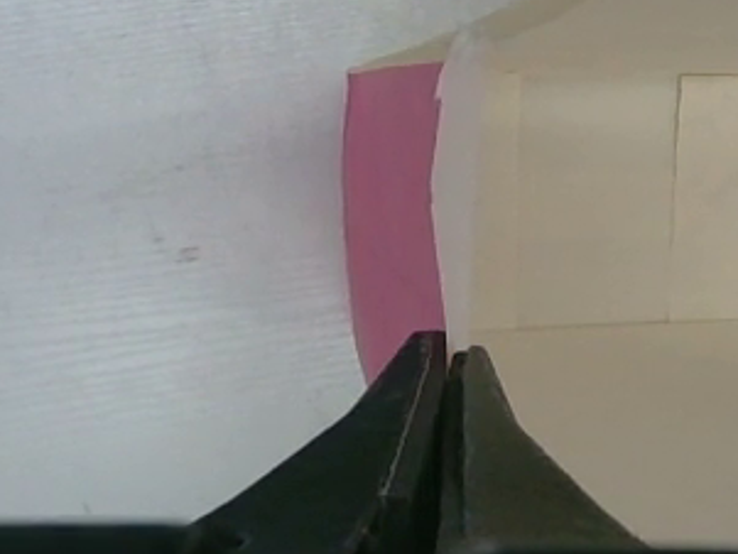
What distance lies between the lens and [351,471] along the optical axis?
0.093 m

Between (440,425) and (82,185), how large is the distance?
1.006 feet

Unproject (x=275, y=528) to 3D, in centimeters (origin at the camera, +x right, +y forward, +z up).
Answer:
(-0.7, 7.9, -2.0)

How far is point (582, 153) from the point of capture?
385 millimetres

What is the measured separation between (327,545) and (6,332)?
1.157 feet

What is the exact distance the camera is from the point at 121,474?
1.364 feet

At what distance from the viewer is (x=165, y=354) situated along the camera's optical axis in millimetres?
405

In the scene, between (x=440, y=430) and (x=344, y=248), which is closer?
(x=440, y=430)

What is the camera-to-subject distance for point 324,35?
0.379 m

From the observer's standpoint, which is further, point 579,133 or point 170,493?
point 170,493

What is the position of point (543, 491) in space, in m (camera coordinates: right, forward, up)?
(0.016, 0.086, -0.019)

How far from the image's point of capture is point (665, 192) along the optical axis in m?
0.390

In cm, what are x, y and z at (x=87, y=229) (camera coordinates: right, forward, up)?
(-10.9, 39.1, 1.9)

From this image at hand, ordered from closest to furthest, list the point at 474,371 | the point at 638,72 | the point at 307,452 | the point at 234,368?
the point at 307,452
the point at 474,371
the point at 638,72
the point at 234,368

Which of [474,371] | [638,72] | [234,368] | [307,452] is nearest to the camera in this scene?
[307,452]

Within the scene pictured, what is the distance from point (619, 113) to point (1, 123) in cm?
23.9

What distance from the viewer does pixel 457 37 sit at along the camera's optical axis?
0.373m

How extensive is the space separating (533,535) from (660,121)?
33.5 cm

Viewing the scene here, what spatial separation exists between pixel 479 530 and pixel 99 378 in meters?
0.349

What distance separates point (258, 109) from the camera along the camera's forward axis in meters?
0.384

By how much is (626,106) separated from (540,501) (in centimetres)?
32.2

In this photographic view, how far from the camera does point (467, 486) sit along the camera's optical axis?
3.45 inches
